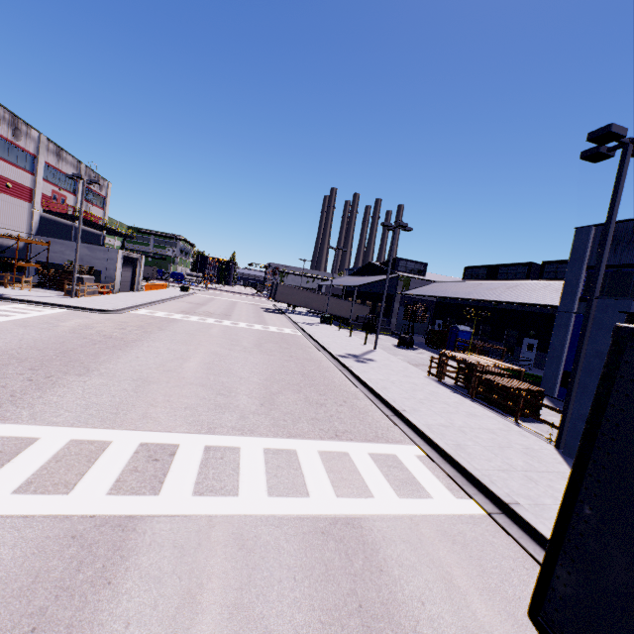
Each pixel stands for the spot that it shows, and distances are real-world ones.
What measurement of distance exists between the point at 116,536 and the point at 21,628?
1333mm

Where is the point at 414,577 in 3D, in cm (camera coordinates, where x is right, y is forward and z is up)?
(149, 485, -398)

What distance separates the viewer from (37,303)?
2227 cm

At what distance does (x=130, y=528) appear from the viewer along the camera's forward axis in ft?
16.0

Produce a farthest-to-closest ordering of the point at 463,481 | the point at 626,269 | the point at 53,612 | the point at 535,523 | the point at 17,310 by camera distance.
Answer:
the point at 17,310
the point at 626,269
the point at 463,481
the point at 535,523
the point at 53,612

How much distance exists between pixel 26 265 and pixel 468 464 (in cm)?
3850

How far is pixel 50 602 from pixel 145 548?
1.09 meters

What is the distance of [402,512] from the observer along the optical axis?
6.32 m

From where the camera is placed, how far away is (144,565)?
14.2 ft

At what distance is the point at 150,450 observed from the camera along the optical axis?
704 centimetres

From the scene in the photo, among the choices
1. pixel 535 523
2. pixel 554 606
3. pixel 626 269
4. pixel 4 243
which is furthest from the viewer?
pixel 4 243

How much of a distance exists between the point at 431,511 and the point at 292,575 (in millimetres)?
3335

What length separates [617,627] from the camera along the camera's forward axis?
227 cm

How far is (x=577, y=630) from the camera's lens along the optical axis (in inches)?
98.7

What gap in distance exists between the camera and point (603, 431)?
2520 millimetres

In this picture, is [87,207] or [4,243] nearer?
[4,243]

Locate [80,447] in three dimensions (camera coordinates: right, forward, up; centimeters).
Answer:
(-502, 673, -277)

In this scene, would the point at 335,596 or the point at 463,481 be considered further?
the point at 463,481

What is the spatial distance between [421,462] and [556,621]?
6078 millimetres

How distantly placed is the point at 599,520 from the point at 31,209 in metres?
44.5

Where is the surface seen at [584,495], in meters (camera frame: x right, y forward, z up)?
(2.18, 2.58, -1.46)

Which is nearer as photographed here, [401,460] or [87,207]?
[401,460]

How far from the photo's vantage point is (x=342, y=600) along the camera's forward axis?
4.28 metres
